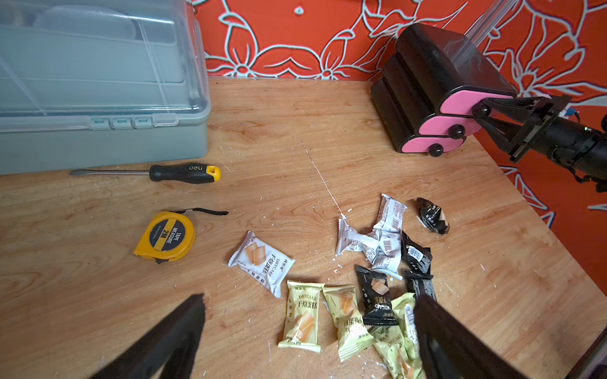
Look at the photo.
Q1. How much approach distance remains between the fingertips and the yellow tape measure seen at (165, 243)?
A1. Roughly 15.1 centimetres.

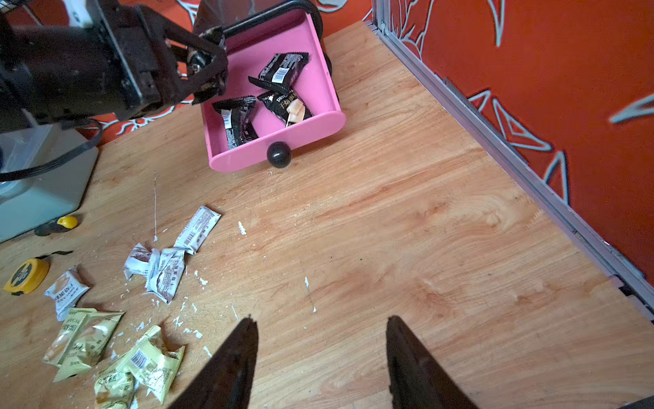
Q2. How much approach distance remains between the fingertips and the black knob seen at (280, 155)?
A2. Roughly 20.1 centimetres.

